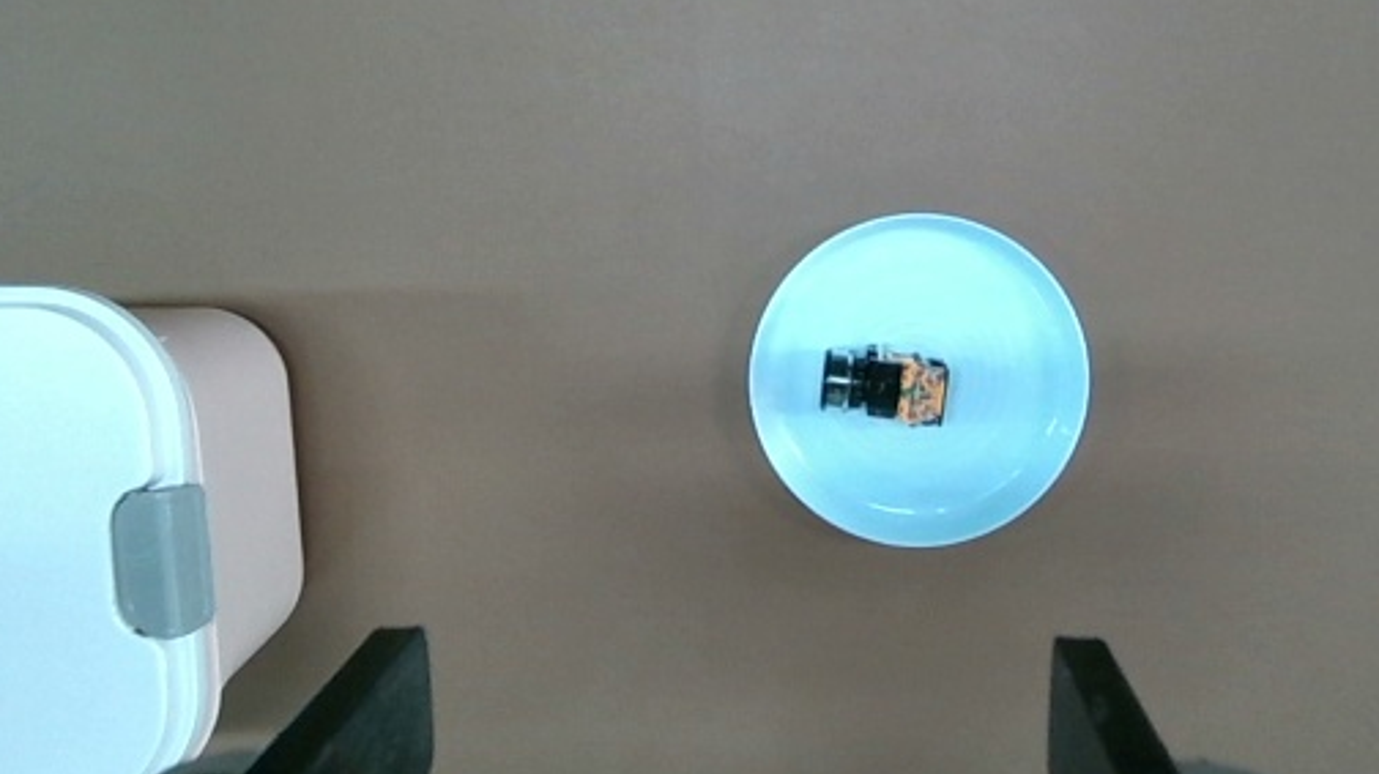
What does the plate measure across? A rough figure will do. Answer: Just about 18 cm.
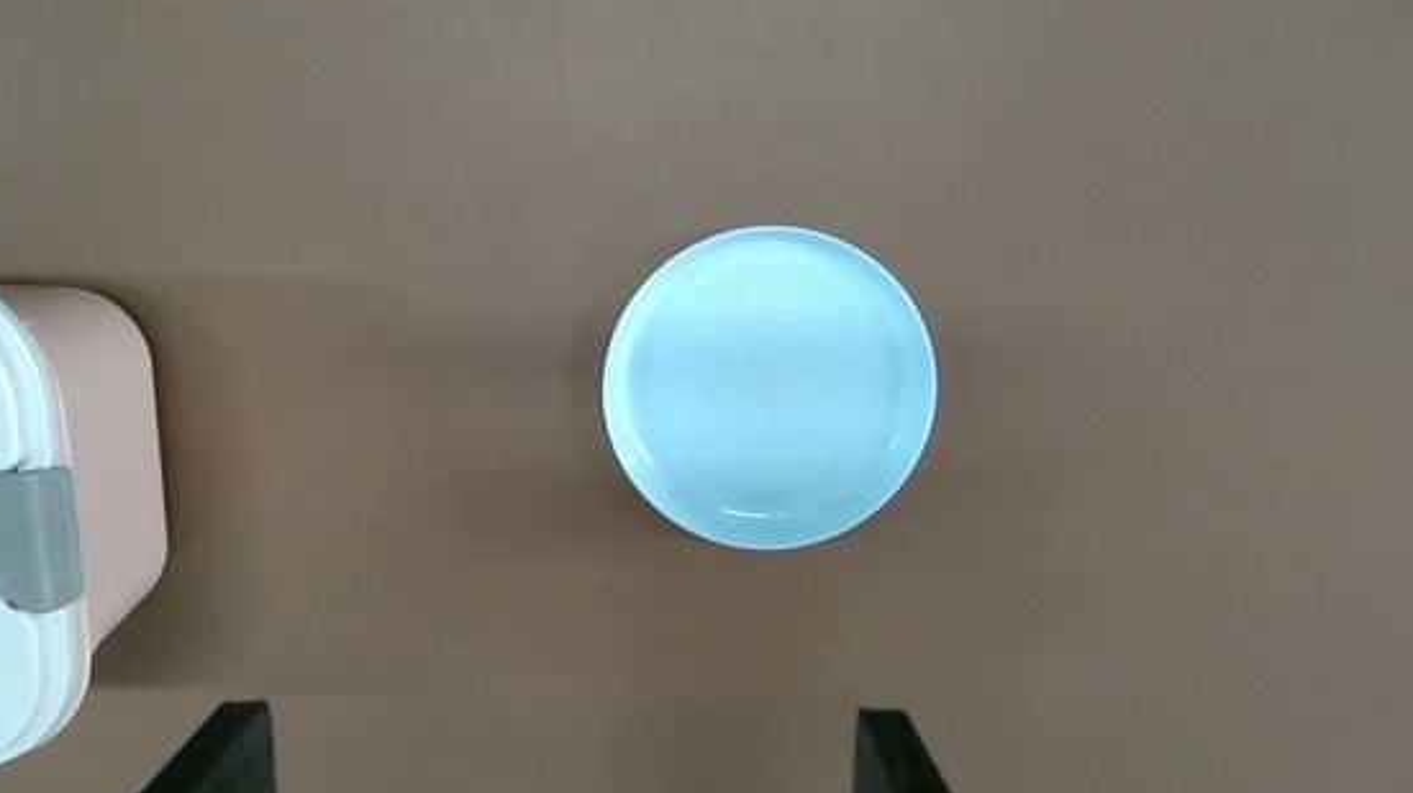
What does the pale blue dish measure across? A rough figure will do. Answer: Just about 18 cm.
